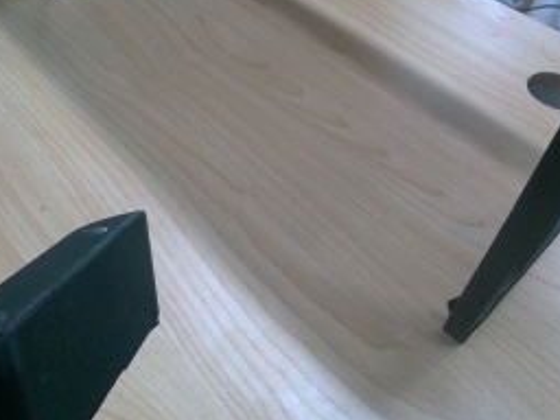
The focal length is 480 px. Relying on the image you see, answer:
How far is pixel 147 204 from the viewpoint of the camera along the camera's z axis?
0.311 m

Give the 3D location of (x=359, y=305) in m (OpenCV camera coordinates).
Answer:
(0.045, 0.053, 0.263)

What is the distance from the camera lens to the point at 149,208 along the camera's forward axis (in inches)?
12.14

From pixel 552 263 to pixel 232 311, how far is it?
0.191 m

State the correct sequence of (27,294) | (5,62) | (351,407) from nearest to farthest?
(27,294), (351,407), (5,62)

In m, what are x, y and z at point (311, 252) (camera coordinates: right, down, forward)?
(0.020, 0.025, 0.285)

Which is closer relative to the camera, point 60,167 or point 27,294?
point 27,294

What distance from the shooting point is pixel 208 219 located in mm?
301

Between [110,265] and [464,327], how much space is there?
19.8 centimetres

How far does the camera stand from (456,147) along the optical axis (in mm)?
330

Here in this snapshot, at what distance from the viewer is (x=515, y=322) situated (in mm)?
252

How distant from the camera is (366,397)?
23.5cm

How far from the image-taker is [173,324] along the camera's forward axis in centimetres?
26.3

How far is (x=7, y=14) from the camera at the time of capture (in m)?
0.439

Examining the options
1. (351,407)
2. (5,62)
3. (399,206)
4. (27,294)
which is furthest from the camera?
(5,62)

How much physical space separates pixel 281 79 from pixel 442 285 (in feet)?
0.681

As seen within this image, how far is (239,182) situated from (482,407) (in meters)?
0.194

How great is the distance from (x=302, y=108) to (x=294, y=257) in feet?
0.423

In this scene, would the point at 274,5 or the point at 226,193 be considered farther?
the point at 274,5

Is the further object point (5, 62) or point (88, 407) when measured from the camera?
point (5, 62)

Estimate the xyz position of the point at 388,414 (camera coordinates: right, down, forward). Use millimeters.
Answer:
(53, 100, 230)

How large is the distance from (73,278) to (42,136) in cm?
31.3

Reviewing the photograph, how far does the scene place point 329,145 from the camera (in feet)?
1.100
